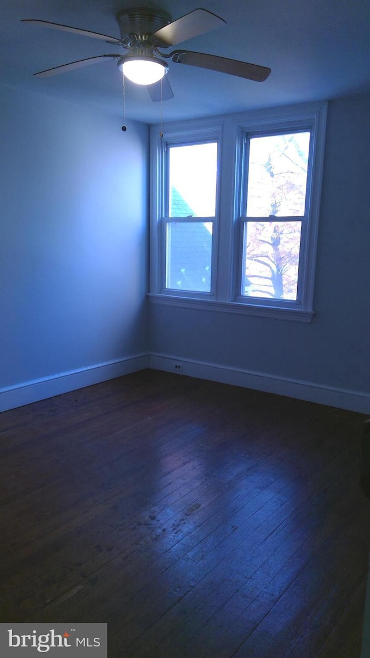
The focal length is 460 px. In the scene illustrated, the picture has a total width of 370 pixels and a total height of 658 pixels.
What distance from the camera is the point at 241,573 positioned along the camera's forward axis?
204 cm

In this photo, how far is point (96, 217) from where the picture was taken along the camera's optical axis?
4.40 meters

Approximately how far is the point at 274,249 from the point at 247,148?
99 cm

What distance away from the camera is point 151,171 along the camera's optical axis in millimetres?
4914

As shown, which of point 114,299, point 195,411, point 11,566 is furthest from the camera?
point 114,299

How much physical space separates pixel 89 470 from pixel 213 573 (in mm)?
1143

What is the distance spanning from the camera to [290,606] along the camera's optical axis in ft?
6.10

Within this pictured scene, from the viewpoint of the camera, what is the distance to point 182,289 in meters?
4.97

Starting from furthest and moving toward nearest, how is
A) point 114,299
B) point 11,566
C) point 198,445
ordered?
point 114,299 → point 198,445 → point 11,566

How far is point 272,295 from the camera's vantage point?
14.3ft

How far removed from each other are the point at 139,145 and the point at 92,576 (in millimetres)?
4078

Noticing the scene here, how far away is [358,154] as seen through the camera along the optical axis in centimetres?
367

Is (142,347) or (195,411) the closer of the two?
(195,411)

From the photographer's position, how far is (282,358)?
4.30 meters

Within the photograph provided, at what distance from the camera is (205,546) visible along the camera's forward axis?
2203 millimetres

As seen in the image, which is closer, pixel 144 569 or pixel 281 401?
pixel 144 569

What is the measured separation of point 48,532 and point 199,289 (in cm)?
304

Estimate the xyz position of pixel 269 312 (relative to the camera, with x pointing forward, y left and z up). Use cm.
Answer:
(429, -79, 15)

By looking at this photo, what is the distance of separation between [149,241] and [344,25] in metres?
3.01

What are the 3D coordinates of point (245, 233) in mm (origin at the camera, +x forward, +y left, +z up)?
(4434, -590, 920)

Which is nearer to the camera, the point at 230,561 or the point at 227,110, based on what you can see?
the point at 230,561

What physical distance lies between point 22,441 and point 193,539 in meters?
1.60

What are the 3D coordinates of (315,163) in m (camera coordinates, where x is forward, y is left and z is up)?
(3.88, -1.11, 1.40)
